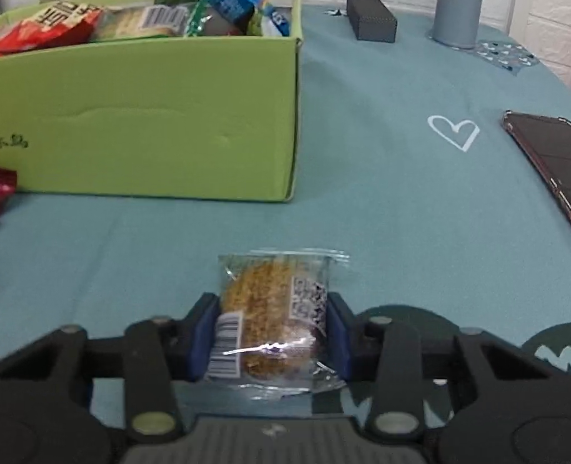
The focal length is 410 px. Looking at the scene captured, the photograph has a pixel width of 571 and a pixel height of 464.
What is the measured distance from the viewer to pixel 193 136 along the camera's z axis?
0.20m

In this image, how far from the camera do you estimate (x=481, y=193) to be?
0.24m

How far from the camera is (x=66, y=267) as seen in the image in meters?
0.19

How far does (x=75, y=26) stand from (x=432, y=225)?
23.5cm

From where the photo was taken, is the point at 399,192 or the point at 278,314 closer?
the point at 278,314

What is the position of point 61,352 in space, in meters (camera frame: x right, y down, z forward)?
(-0.047, 0.026, 0.076)

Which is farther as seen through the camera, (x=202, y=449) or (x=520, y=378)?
(x=520, y=378)

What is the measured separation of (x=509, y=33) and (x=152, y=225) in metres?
0.66

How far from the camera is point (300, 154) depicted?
0.857 feet

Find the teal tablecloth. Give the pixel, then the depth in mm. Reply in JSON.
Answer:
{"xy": [403, 189], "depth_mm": 238}

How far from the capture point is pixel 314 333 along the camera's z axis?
4.93 inches

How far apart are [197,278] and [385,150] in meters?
0.15

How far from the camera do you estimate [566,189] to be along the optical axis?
231 millimetres

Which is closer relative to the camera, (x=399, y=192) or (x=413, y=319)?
(x=413, y=319)

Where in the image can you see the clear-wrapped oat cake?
[273, 317]

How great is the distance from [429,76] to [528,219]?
20.9cm

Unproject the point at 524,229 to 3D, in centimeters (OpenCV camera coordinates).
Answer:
(13.9, 0.1, 21.3)

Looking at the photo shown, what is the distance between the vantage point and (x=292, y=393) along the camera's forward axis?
0.407ft

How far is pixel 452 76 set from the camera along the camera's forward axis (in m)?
0.38
